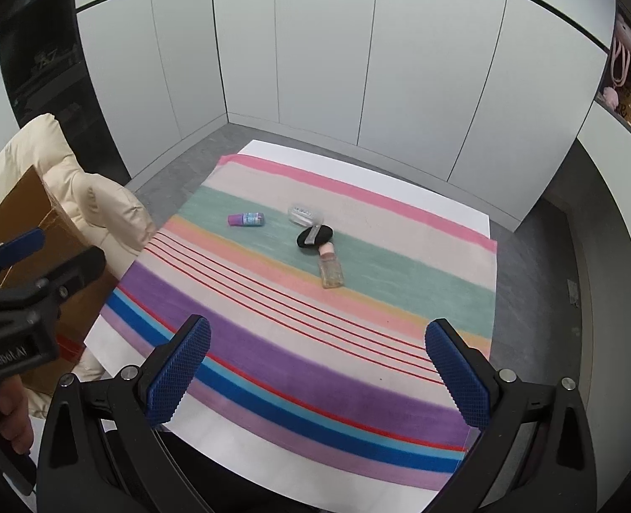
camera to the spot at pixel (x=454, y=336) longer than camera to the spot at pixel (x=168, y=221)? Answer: Nope.
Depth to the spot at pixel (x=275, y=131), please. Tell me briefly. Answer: Approximately 1.345 m.
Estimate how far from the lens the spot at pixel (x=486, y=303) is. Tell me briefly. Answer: Roughly 0.327 m.
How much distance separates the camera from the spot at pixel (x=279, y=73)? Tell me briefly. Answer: 1.030 m or so.
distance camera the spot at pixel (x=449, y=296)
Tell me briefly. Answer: About 0.336 m.
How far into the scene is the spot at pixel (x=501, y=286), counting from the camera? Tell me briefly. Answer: 0.850 m or so.
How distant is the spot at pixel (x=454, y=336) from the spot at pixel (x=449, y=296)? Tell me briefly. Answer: Somewhere around 0.286 m.
